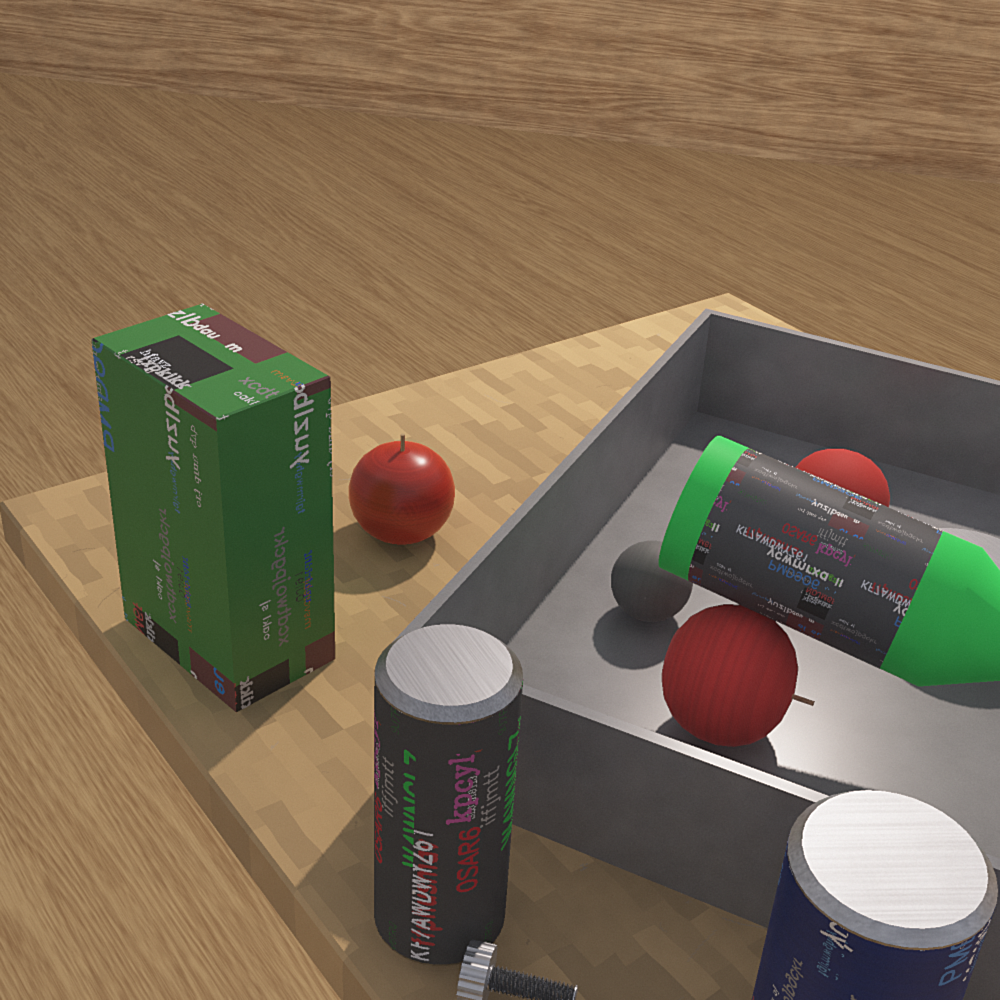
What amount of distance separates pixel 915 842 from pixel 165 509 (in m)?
0.362

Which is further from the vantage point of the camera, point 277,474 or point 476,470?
point 476,470

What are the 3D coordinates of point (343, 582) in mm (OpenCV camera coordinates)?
(-85, 45, 758)

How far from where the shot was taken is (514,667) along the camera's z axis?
0.497m

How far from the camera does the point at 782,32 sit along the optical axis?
3463 mm

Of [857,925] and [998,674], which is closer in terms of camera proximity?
[857,925]

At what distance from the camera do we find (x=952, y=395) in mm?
847

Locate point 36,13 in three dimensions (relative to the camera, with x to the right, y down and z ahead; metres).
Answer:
(-1.265, -1.328, 3.809)

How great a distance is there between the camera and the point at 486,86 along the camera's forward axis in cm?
367.7

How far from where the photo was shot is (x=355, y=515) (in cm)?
77.7

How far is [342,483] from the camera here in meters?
0.842

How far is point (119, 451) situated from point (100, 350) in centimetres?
5.1

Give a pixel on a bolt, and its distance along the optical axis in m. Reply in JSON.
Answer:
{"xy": [503, 980], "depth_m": 0.527}

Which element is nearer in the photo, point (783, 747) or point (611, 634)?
point (783, 747)

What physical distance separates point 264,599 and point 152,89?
3530 millimetres

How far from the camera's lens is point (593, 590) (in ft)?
2.488

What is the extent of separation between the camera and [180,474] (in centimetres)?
61.9

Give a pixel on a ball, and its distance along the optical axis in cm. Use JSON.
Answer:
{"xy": [647, 584], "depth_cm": 71.1}
